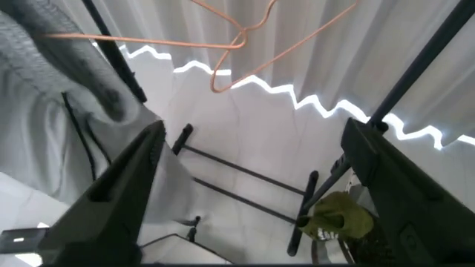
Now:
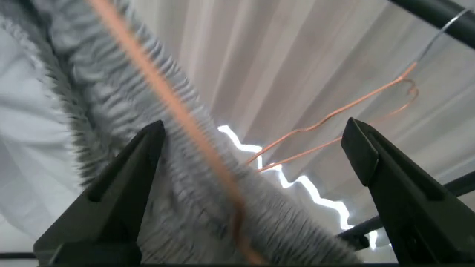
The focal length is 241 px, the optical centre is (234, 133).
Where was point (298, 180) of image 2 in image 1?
[339, 106]
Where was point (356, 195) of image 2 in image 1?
[404, 101]
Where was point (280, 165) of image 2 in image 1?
[314, 96]
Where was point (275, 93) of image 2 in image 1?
[285, 24]
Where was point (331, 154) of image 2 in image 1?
[363, 67]
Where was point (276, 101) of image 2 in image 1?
[288, 31]
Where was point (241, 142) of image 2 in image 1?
[271, 86]
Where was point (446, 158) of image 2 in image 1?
out of view
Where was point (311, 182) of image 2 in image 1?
[353, 104]
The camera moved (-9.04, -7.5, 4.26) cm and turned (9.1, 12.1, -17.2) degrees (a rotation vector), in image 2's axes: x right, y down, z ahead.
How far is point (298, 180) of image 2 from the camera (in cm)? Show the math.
In image 1: (339, 106)
Lens distortion: small
Corrected for the turn = (339, 106) rotated by (-9.1, -12.1, 17.2) degrees = (281, 167)
Disparity in x = 281 - 298 = -17 px
Pixels from centre = 281 - 234 = 47 px
Depth = (focal length × move right - pixels from centre × move ahead) / disparity = (241 × (-9.04) - 47 × 4.26) / (-17) = (-2178.64 - 200.22) / (-17) = -2378.86 / (-17) = 139.9 cm
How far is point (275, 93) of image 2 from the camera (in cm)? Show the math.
In image 1: (285, 24)
Lens distortion: small
Corrected for the turn = (285, 24) rotated by (-9.1, -12.1, 17.2) degrees = (255, 80)
Disparity in x = 255 - 275 = -20 px
Pixels from centre = 255 - 234 = 21 px
Depth = (focal length × move right - pixels from centre × move ahead) / disparity = (241 × (-9.04) - 21 × 4.26) / (-20) = (-2178.64 - 89.46) / (-20) = -2268.1 / (-20) = 113.4 cm
